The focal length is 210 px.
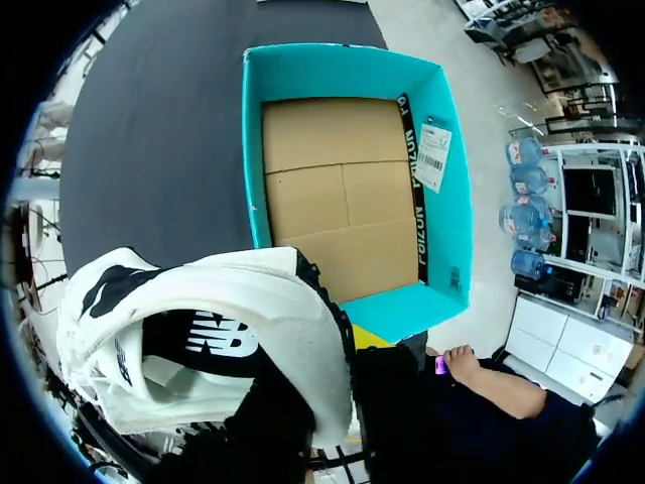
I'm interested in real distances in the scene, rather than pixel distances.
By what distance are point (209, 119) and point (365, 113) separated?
0.960 feet

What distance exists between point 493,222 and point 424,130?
5.720ft

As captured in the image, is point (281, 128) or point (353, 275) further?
point (353, 275)

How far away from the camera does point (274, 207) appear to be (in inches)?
13.14

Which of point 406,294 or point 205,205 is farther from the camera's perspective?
point 406,294

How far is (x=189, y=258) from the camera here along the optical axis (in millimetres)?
312

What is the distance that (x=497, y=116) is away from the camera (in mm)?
1387

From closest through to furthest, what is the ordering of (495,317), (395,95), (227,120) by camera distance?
(227,120) < (395,95) < (495,317)

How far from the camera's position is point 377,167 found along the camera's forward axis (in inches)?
14.55

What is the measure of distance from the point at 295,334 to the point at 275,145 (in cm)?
33.2

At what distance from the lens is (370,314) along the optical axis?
336 millimetres

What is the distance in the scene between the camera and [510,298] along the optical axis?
1818 millimetres

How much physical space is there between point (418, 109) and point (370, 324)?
37.5cm

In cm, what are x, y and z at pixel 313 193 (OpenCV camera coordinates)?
(-4.0, -9.3, 34.9)

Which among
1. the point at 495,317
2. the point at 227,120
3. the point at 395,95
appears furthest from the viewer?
the point at 495,317

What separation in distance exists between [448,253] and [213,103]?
1.643ft

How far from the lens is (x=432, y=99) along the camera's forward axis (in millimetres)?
256

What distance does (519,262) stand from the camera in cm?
163.3

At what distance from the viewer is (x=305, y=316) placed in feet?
0.239

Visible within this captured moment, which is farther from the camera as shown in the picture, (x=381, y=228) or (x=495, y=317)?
(x=495, y=317)

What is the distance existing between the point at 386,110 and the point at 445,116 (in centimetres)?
14.4

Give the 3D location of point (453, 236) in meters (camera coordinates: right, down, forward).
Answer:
(0.184, -0.019, 0.303)

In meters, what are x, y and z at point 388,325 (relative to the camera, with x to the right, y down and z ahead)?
(0.076, 0.115, 0.295)
